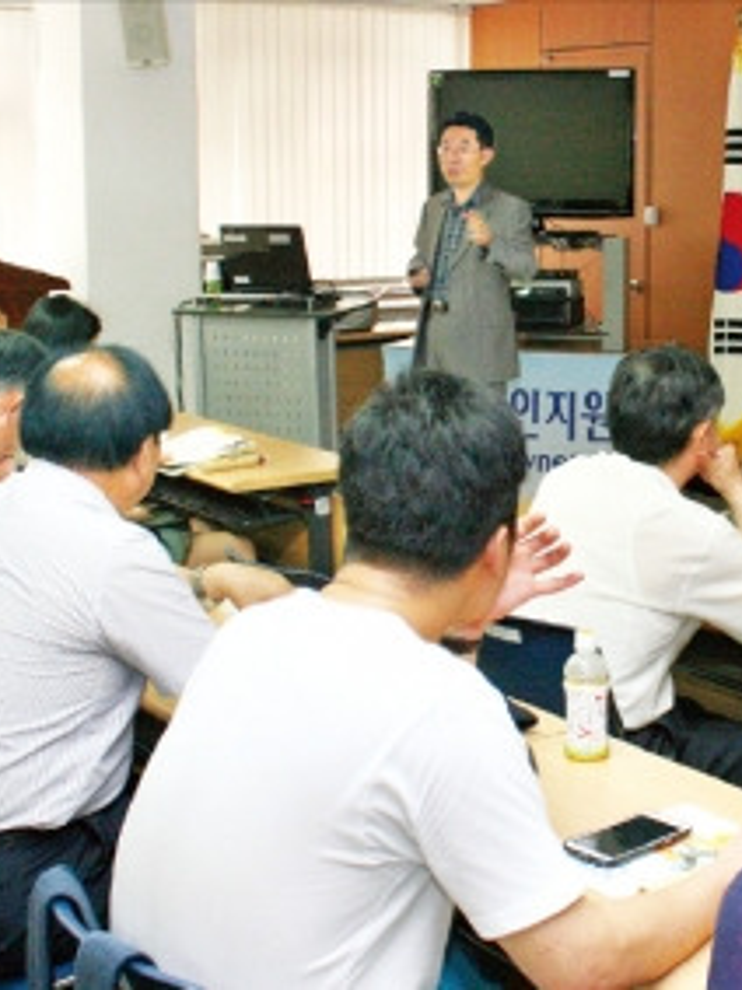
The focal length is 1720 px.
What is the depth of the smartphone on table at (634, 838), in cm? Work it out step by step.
Edge pixels: (576, 860), (677, 824)
True span ≈ 13.8 cm
Apparent span = √((677 - 576)² + (860 - 824)²) = 107 px
Distance from the camera = focal length × true span / apparent span = 1720 × 13.8 / 107 = 221.8 cm
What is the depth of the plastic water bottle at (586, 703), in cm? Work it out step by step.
Edge pixels: (586, 631), (586, 762)
True span ≈ 19.7 cm
Apparent span = 762 - 631 = 131 px
Distance from the camera = focal length × true span / apparent span = 1720 × 19.7 / 131 = 258.7 cm
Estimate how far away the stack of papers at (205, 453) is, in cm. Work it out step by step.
Edge pixels: (161, 453), (254, 443)
True span ≈ 27.5 cm
Apparent span = √((254 - 161)² + (453 - 443)²) = 94 px
Distance from the camera = focal length × true span / apparent span = 1720 × 27.5 / 94 = 503.2 cm
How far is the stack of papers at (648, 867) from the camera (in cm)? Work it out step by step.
Edge pixels: (587, 883), (740, 827)
True span ≈ 20.8 cm
Apparent span = √((740 - 587)² + (883 - 827)²) = 163 px
Distance from the camera = focal length × true span / apparent span = 1720 × 20.8 / 163 = 219.5 cm
